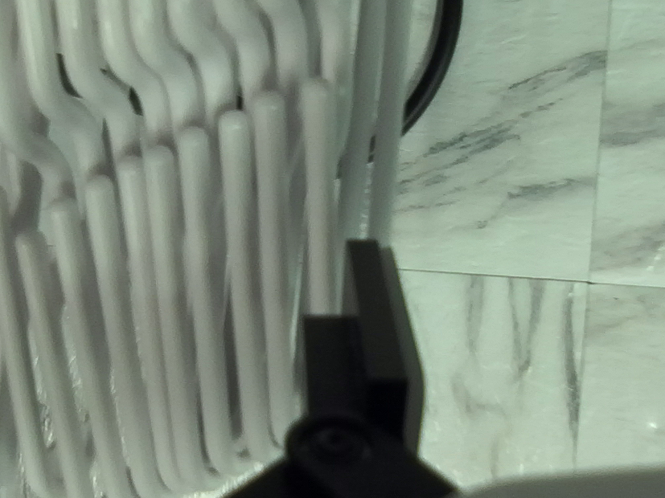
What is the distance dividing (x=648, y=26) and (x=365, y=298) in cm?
27.8

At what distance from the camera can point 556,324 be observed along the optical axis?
0.372 meters

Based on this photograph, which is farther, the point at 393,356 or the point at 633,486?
the point at 393,356

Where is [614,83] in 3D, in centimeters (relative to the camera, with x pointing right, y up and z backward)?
(11.2, 6.6, -36.6)

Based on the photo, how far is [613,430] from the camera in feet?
1.199

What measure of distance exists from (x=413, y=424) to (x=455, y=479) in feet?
0.914

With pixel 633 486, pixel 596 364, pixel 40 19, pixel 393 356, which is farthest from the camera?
pixel 596 364

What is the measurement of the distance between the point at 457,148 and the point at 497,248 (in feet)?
0.150

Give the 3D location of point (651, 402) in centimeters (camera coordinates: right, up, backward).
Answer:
(12.8, -6.2, -36.2)

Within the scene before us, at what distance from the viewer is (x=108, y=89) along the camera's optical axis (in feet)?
0.562

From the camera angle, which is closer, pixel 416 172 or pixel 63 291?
pixel 63 291

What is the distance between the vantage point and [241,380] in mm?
182

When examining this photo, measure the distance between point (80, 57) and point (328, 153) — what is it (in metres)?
0.051

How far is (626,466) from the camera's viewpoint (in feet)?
1.195

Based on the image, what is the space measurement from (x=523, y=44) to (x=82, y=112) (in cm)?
24.5

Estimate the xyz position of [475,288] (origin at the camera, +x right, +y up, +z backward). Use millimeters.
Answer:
(60, -17, -380)

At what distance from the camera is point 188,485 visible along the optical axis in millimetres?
189

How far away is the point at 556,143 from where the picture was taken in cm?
37.2

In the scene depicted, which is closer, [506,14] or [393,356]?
[393,356]

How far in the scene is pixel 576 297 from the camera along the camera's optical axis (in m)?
0.369

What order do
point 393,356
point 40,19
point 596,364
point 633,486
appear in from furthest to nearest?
point 596,364
point 40,19
point 393,356
point 633,486

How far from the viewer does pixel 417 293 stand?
0.387 m
